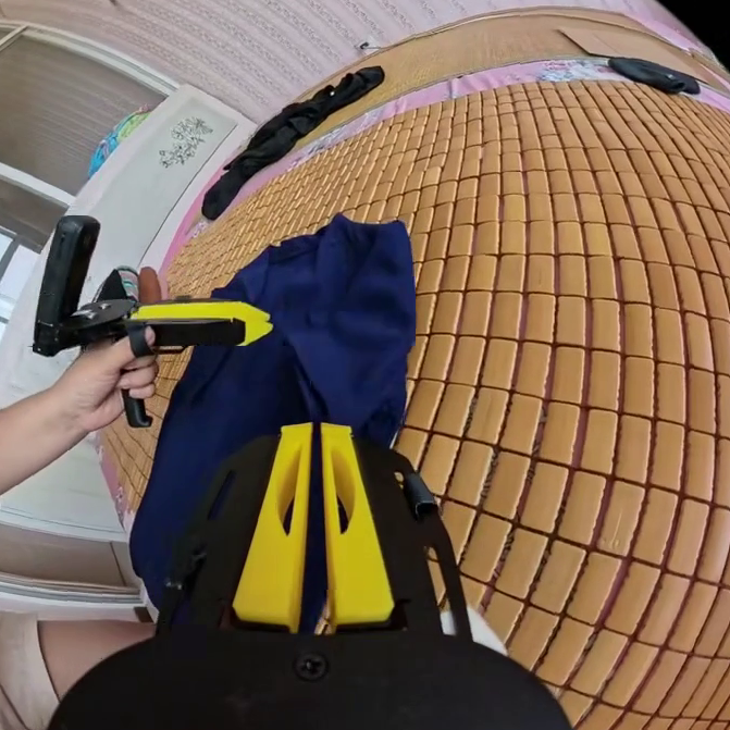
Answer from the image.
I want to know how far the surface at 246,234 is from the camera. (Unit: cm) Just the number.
67.0
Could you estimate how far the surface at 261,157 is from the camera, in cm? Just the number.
85.8
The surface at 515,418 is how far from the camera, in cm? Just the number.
20.1
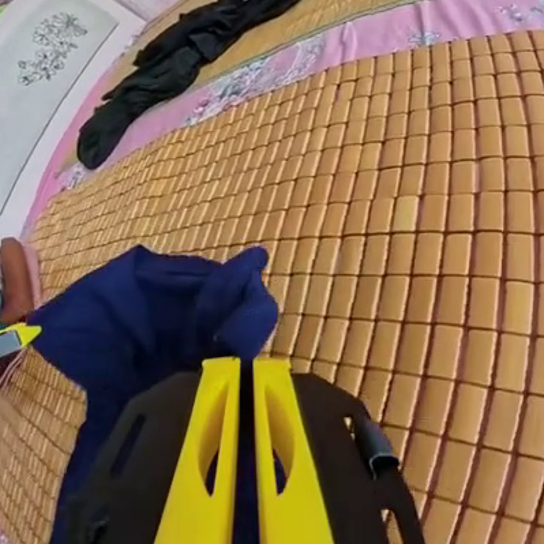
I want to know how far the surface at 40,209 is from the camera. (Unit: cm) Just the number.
122.2
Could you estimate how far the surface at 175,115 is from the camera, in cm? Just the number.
81.8
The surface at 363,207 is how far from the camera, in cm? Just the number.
38.6
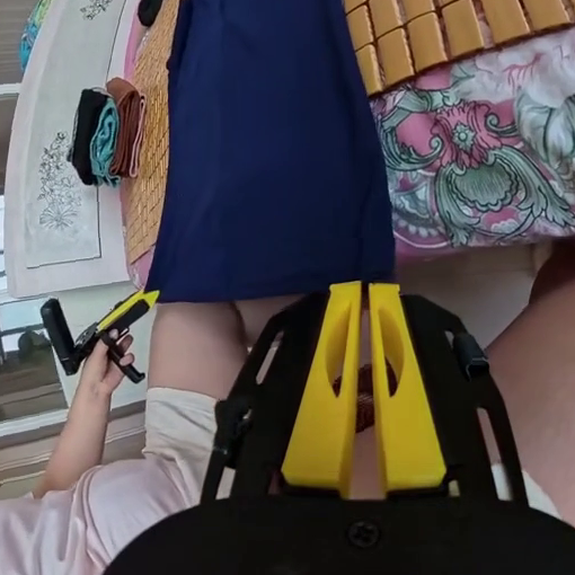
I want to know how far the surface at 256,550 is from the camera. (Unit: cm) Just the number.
4.4
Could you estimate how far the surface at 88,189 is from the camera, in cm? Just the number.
130.9
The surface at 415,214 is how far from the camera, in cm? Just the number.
19.9
